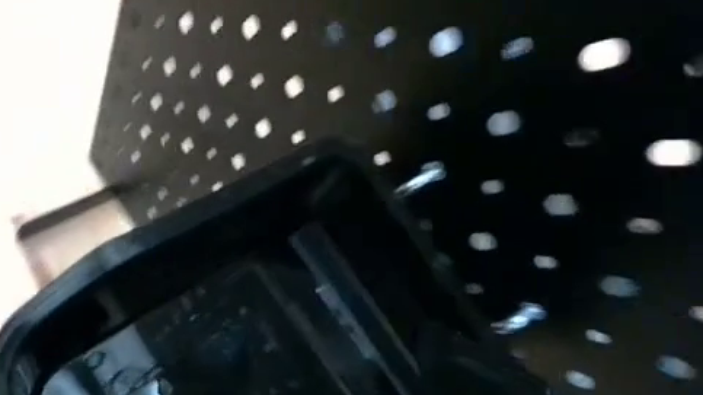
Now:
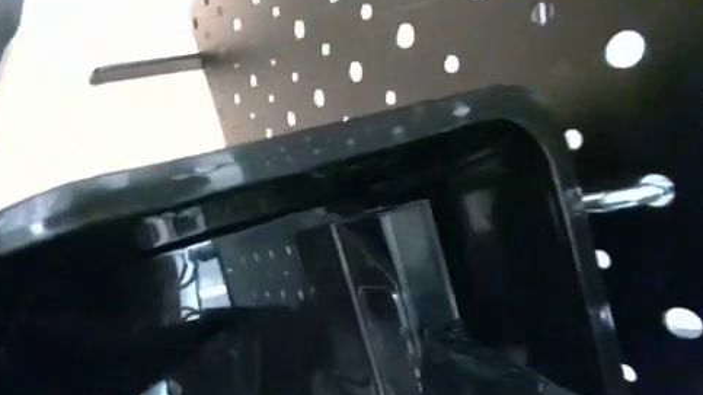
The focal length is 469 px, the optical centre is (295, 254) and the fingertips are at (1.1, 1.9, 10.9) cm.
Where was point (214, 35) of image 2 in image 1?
[117, 169]
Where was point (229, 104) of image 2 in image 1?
[145, 219]
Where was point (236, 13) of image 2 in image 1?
[132, 148]
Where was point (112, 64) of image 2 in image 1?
[38, 215]
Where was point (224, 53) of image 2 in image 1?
[131, 179]
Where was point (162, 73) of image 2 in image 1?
[81, 212]
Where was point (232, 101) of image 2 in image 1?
[146, 216]
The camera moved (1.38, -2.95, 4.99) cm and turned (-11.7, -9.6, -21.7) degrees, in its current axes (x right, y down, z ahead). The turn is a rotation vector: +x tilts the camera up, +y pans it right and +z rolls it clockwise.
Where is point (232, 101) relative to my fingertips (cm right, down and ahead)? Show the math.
In image 1: (146, 216)
Lens distortion: small
Corrected for the turn = (146, 216) rotated by (11.7, 9.6, 21.7) degrees = (265, 82)
Parallax in x = 265 - 232 = 33 px
Pixels from centre = 265 - 295 = -30 px
Depth = (focal length * move right - pixels from centre * move ahead) / parallax = (469 * 1.38 - (-30) * 4.99) / 33 = (647.22 - (-149.7)) / 33 = 796.92 / 33 = 24.1 cm
Right of the camera = (x - centre x) * depth / focal length = (232 - 295) * 24.1 / 469 = -3.2 cm
Down from the camera = (y - centre y) * depth / focal length = (101 - 254) * 24.1 / 469 = -7.9 cm
Offset = (right, down, depth) - fingertips = (-3.2, -7.9, 24.1) - (1.1, 1.9, 10.9) = (-4.3, -9.8, 13.2) cm
Is that point where the fingertips would close? no
